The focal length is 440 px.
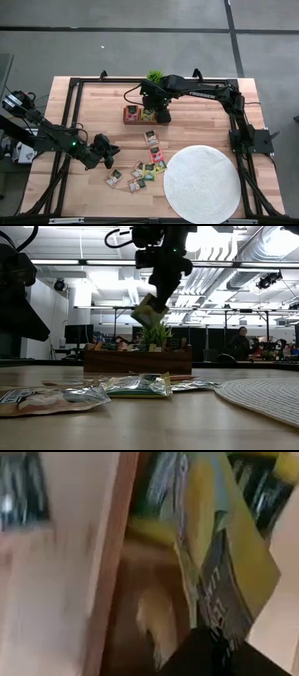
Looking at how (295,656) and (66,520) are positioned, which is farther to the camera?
(295,656)

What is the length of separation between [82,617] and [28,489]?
78mm

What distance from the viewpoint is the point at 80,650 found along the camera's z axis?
0.26m

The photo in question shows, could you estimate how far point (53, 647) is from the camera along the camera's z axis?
0.26 metres

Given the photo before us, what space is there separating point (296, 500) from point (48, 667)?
0.18 meters

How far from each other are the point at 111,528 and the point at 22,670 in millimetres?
98

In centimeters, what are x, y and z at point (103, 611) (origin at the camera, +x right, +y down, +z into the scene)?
(-2.6, 2.8, 25.6)

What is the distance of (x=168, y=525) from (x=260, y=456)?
0.179ft

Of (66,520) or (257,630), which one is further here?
(257,630)

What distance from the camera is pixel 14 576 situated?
25.0 centimetres

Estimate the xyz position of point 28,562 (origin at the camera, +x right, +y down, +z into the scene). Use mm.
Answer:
(-67, -1, 250)

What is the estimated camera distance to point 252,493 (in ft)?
0.63

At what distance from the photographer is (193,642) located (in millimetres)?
94

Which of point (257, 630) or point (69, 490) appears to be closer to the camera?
point (69, 490)

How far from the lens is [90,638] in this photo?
25.9cm

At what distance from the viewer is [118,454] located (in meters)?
0.25

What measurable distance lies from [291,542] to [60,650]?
0.501 feet

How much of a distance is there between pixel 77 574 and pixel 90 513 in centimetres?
3.5

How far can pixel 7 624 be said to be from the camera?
25.4cm

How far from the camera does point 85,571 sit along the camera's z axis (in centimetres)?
25.3

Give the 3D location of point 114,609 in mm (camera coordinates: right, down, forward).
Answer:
(-20, 26, 255)
